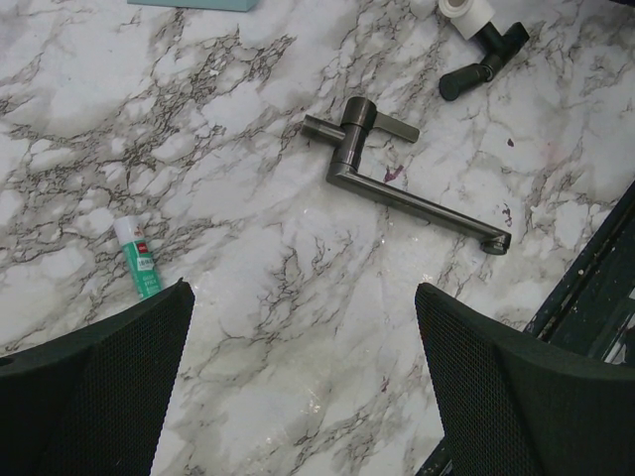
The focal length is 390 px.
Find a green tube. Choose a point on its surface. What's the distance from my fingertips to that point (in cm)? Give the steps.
Where the fingertips would meet: at (303, 292), depth ≈ 14.9 cm
Green tube: at (136, 263), depth ≈ 31.3 cm
Forward = object depth - fingertip depth = 31.3 - 14.9 = 16.4 cm
Right of the fingertips ≈ -14.2 cm
Down from the fingertips ≈ -0.2 cm
Straight-line distance = √(forward² + right² + down²) = √(16.4² + (-14.2)² + (-0.2)²) = 21.7 cm
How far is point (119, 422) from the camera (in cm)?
9.6
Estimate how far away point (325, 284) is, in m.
0.361
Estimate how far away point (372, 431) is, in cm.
35.0
